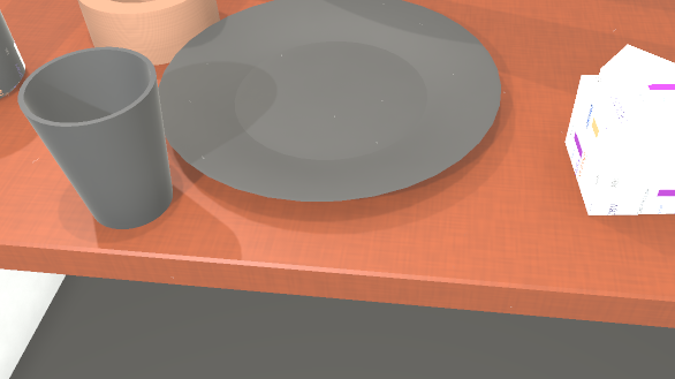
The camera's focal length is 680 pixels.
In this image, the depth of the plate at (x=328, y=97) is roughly 523 mm.
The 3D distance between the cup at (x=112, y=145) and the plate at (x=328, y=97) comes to 186 mm.
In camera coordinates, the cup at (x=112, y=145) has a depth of 386 mm.
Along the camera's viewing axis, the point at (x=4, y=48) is 530 mm out.
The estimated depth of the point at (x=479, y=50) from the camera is 533 mm.
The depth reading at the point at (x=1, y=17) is 529 mm.
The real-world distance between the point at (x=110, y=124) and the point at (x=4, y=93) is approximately 216 mm.
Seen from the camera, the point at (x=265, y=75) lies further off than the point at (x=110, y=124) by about 172 mm.
